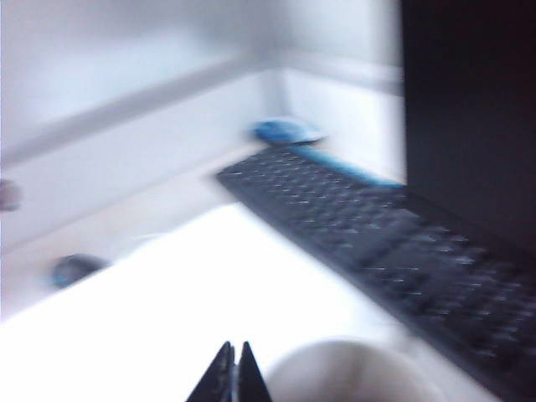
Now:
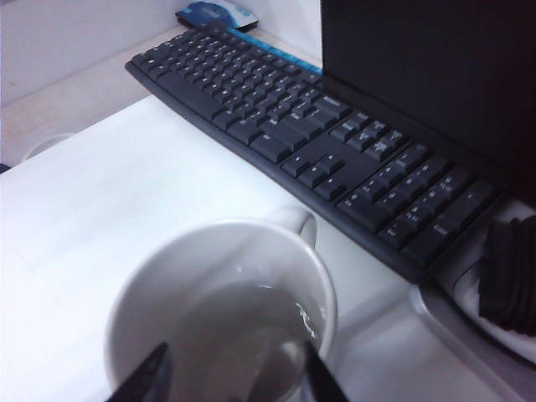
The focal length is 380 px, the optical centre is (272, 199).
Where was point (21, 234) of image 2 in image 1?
[120, 328]
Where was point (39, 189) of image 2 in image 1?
[138, 285]
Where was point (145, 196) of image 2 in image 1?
[233, 297]
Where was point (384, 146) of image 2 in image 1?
[471, 260]
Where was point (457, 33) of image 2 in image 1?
out of view
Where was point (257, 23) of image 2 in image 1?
[327, 137]
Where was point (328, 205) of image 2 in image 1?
[418, 319]
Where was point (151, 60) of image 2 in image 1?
[238, 172]
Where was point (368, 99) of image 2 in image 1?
[457, 219]
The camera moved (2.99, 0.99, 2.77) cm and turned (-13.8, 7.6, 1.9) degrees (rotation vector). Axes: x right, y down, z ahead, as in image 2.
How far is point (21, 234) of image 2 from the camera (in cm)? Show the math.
Same point in image 1: (120, 328)
Lens distortion: small
With the camera's turn undone = (120, 328) rotated by (13.8, -7.6, -1.9) degrees = (71, 242)
Shift in x = 71 − 21 = 50 px
Pixels from centre = 71 − 272 = -201 px
Depth = (focal length × move right − pixels from centre × move ahead) / shift = (380 × 2.99 − (-201) × 2.77) / 50 = (1136.2 − (-556.77)) / 50 = 1692.97 / 50 = 33.9 cm
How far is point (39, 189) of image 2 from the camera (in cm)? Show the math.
Same point in image 1: (138, 285)
Lens distortion: small
With the camera's turn undone = (138, 285) rotated by (13.8, -7.6, -1.9) degrees = (84, 199)
Shift in x = 84 − 39 = 45 px
Pixels from centre = 84 − 272 = -188 px
Depth = (focal length × move right − pixels from centre × move ahead) / shift = (380 × 2.99 − (-188) × 2.77) / 45 = (1136.2 − (-520.76)) / 45 = 1656.96 / 45 = 36.8 cm
